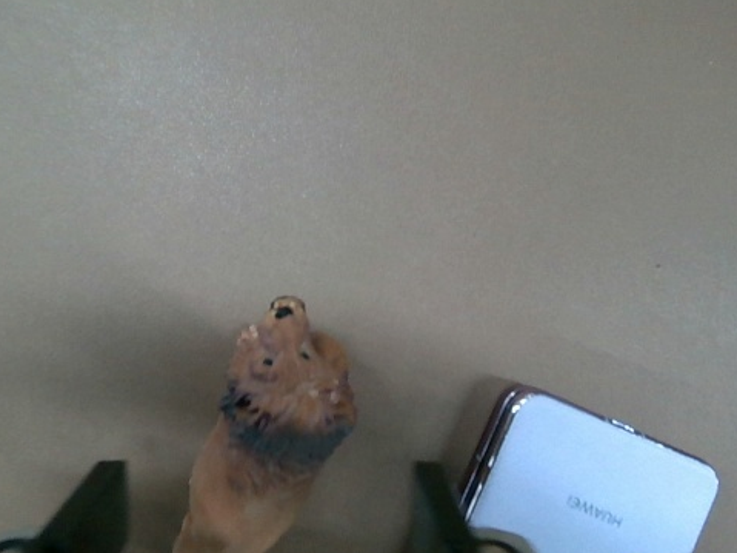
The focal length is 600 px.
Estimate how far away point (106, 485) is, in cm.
14.1
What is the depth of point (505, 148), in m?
0.193
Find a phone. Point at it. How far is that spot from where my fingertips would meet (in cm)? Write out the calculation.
Where the fingertips would meet: pixel (270, 484), depth ≈ 16.4 cm
Phone: pixel (560, 476), depth ≈ 17.5 cm
Forward = object depth − fingertip depth = 17.5 − 16.4 = 1.1 cm
Right of the fingertips ≈ 8.5 cm
Down from the fingertips ≈ 0.2 cm
Straight-line distance = √(forward² + right² + down²) = √(1.1² + 8.5² + 0.2²) = 8.6 cm
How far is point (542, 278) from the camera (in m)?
0.194
